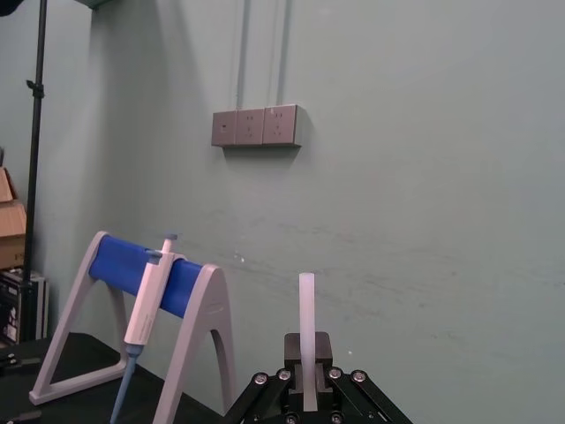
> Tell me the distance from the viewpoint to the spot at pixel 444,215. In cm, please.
roughly 62.3 cm
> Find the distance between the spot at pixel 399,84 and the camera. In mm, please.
roughly 674 mm
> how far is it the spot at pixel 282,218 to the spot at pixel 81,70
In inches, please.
roughly 46.2 in
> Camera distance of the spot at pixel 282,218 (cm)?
roughly 82.3 cm
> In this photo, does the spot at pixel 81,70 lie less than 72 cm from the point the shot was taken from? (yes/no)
no
